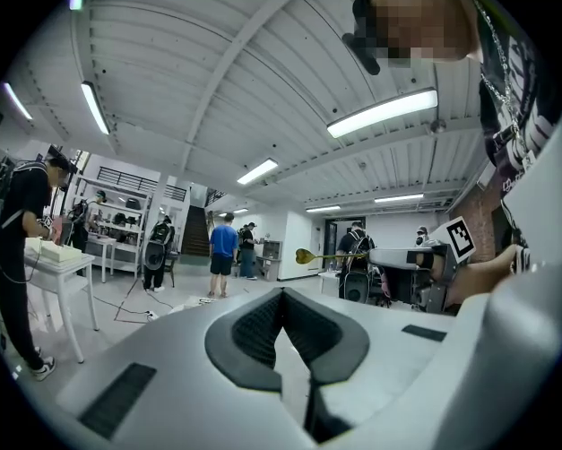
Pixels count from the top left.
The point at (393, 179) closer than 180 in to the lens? Yes
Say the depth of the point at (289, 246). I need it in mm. 4640 mm
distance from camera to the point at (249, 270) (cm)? 415.9 cm
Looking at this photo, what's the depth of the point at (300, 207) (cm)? 511.7 cm
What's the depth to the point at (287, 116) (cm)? 157.6 cm
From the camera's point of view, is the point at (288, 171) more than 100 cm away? Yes
